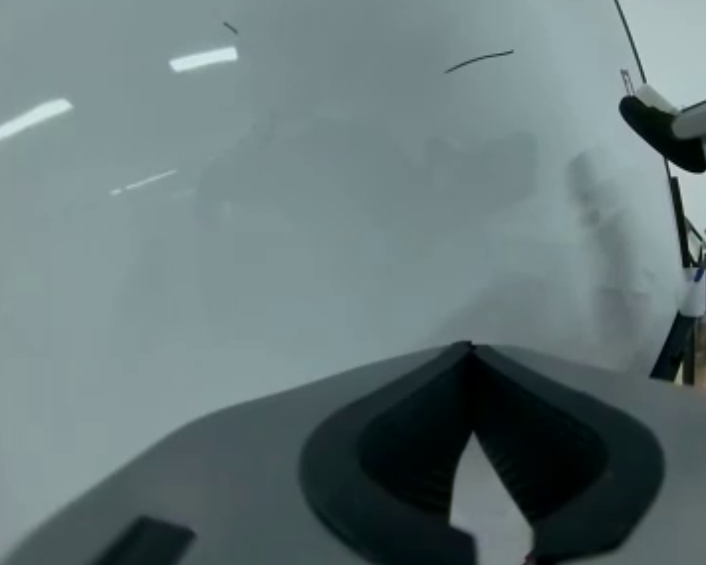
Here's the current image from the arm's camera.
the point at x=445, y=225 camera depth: 8 inches
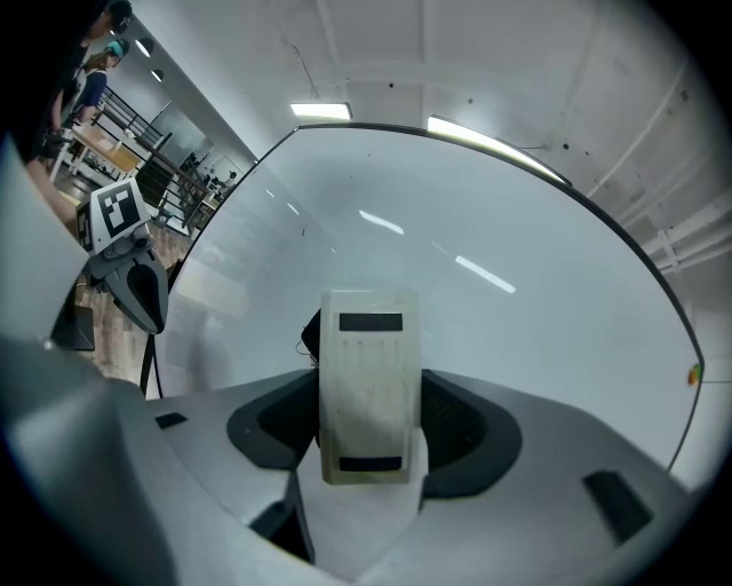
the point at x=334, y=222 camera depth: 9 inches
